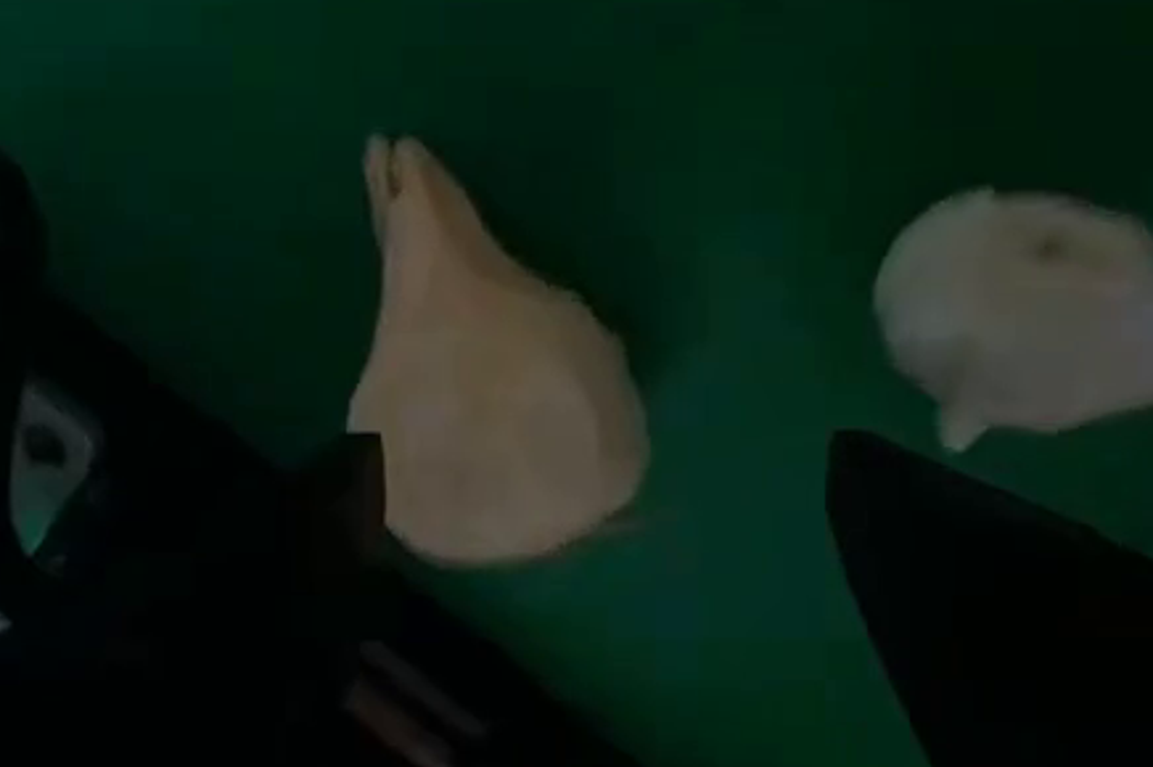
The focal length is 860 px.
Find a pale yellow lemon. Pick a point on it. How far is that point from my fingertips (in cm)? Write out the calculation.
Where the fingertips would meet: pixel (614, 466), depth ~ 11.0 cm
Pale yellow lemon: pixel (1037, 310), depth ~ 11.2 cm
Ahead = object depth - fingertip depth = 11.2 - 11.0 = 0.2 cm
Right of the fingertips ~ 5.6 cm
Down from the fingertips ~ -2.0 cm
Distance = sqrt(ahead**2 + right**2 + down**2) = sqrt(0.2**2 + 5.6**2 + (-2.0)**2) = 5.9 cm
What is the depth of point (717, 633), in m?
0.19
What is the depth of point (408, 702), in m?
0.21
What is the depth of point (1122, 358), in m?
0.11
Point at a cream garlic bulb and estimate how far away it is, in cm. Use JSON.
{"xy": [487, 387], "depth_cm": 13.8}
